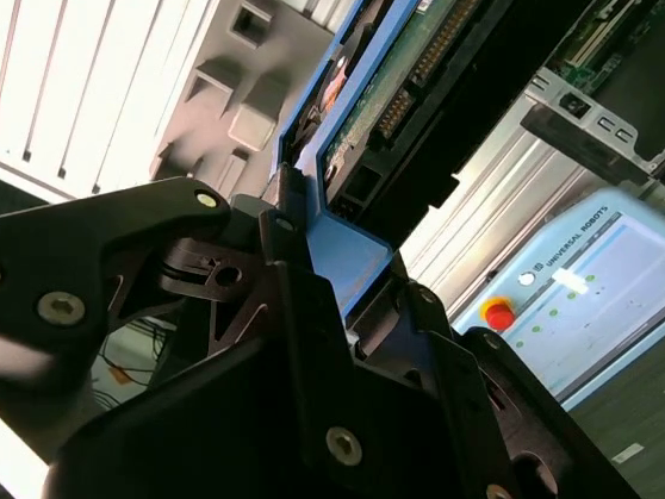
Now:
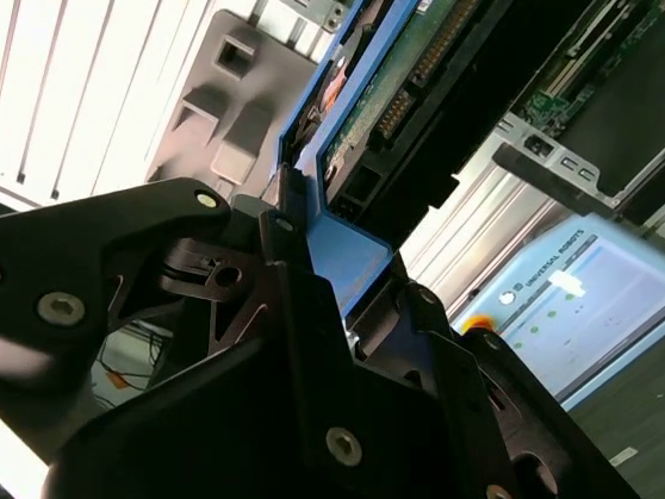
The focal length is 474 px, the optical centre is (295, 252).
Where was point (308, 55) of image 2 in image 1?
[325, 23]
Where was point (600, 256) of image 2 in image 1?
[623, 235]
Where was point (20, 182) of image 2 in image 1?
[26, 160]
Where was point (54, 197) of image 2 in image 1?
[60, 175]
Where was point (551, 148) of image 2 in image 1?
[587, 107]
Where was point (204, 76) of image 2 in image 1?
[218, 46]
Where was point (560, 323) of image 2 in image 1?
[580, 305]
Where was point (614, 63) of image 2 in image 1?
[643, 31]
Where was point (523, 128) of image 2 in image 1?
[559, 84]
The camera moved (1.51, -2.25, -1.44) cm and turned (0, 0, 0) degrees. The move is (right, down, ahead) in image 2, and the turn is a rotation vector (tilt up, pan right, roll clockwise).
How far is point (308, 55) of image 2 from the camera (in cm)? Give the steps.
In image 1: (325, 23)
Lens distortion: small
Without the rotation = (325, 23) rotated by (0, 0, 0) degrees = (325, 23)
Disparity in y = 23 - 55 = -32 px
Pixels from centre = 23 - 252 = -229 px
Depth = (focal length * move down - pixels from centre * move ahead) / disparity = (474 * (-2.25) - (-229) * (-1.44)) / (-32) = (-1066.5 - 329.76) / (-32) = -1396.26 / (-32) = 43.6 cm
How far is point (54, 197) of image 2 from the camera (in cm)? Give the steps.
In image 1: (60, 175)
Lens distortion: small
Without the rotation = (60, 175) rotated by (0, 0, 0) degrees = (60, 175)
Disparity in y = 175 - 197 = -22 px
Pixels from centre = 175 - 252 = -77 px
Depth = (focal length * move down - pixels from centre * move ahead) / disparity = (474 * (-2.25) - (-77) * (-1.44)) / (-22) = (-1066.5 - 110.88) / (-22) = -1177.38 / (-22) = 53.5 cm
